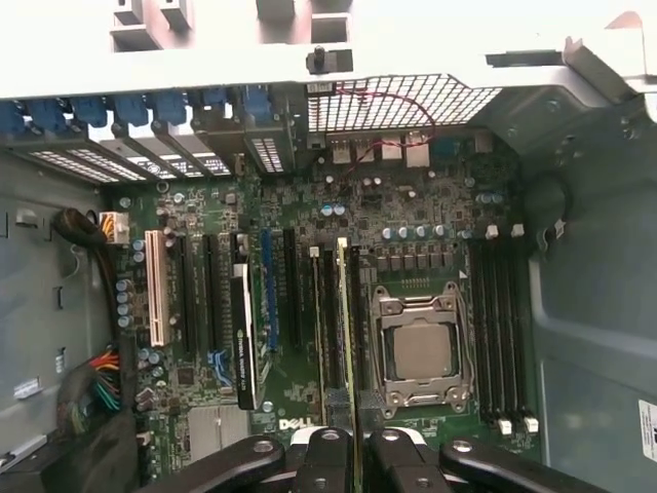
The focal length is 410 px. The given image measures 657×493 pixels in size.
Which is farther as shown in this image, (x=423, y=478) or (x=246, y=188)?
(x=246, y=188)

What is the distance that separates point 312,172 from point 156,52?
0.537ft

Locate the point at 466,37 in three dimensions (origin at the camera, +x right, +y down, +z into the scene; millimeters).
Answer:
(64, -99, 185)

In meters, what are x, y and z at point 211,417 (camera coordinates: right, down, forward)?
(-0.085, 0.122, 0.300)

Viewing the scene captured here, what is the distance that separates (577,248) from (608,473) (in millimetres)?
141

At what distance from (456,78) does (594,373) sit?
205 millimetres

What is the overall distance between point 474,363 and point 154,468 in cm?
26.0

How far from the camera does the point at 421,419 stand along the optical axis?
1.033 feet

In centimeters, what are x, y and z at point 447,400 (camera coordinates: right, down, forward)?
(9.3, 11.4, 31.2)

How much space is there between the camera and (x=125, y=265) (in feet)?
1.02

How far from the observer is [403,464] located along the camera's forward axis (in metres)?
0.09

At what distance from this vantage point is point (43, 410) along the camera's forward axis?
0.23 m

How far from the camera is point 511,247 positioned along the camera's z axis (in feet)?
1.05

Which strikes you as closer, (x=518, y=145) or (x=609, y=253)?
(x=609, y=253)

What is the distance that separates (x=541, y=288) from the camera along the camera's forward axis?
31.4 cm

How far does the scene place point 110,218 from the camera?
11.37 inches

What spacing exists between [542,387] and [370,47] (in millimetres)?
281

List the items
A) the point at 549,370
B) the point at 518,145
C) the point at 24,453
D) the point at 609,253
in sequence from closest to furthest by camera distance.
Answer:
the point at 24,453, the point at 609,253, the point at 518,145, the point at 549,370

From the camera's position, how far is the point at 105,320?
0.995 ft

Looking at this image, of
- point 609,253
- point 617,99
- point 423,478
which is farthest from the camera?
point 609,253

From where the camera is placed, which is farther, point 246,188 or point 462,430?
point 462,430

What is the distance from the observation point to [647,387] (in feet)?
0.70

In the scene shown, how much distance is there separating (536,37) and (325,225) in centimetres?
18.1
